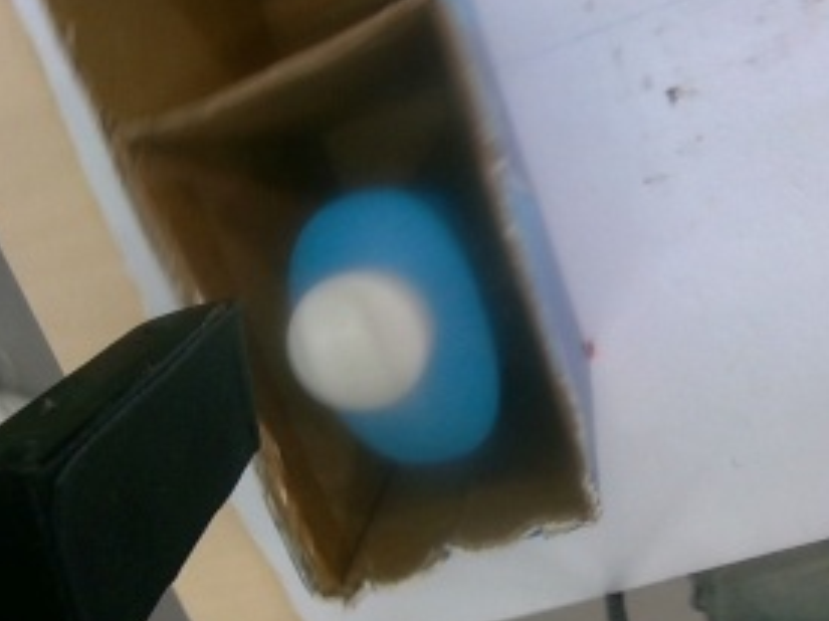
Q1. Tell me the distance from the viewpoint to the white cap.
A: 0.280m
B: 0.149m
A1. B

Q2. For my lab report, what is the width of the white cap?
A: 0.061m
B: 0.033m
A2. B

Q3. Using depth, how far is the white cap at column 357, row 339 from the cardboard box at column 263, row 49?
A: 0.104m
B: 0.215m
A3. B

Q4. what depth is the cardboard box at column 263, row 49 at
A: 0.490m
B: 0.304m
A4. B

